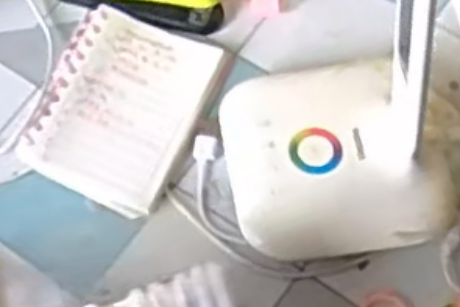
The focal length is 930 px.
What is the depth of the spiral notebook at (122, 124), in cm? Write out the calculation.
Edge pixels: (159, 29), (79, 194)
Actual size: about 12.8 cm
Apparent size = sqrt((159 - 79)^2 + (194 - 29)^2) = 183 px
Distance from the camera = focal length * actual size / apparent size = 930 * 12.8 / 183 = 65.0 cm
